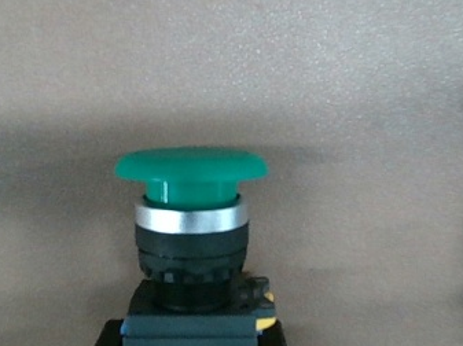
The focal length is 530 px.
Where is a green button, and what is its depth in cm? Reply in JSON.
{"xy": [187, 179], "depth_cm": 12.4}
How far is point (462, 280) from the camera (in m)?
0.160
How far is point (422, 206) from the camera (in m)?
0.157
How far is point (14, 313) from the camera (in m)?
0.161
